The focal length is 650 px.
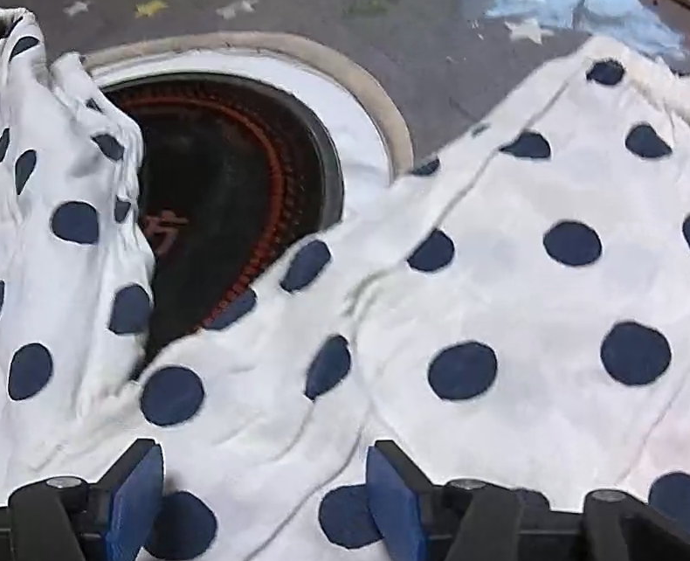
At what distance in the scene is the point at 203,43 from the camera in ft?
1.190

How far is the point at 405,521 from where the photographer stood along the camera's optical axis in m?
0.106

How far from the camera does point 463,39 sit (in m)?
0.320

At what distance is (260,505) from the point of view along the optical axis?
17.8cm

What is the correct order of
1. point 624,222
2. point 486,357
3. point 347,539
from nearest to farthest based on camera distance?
point 347,539
point 486,357
point 624,222

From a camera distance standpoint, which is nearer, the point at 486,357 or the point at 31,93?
the point at 486,357

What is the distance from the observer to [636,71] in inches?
10.61

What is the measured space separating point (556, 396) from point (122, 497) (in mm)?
130

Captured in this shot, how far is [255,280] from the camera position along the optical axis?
0.788ft

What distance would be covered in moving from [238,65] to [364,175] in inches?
4.81

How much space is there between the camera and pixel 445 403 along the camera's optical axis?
18.8cm

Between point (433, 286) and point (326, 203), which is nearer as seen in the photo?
point (433, 286)

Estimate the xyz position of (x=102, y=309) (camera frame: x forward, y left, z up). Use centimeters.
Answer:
(21.4, 8.3, -1.0)

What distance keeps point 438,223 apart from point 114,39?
0.283 m

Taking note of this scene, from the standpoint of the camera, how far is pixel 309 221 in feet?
0.834

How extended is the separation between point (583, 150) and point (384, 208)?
0.088 metres

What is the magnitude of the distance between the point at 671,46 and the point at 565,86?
8.3 cm

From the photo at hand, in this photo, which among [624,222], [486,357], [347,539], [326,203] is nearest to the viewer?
[347,539]

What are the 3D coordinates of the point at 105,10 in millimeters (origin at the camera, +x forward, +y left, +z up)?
(430, 172, 203)

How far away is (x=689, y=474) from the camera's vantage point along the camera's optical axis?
0.521ft

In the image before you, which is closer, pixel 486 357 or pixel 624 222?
pixel 486 357

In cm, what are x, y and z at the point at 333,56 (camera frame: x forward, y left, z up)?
(32.7, 0.4, 11.7)
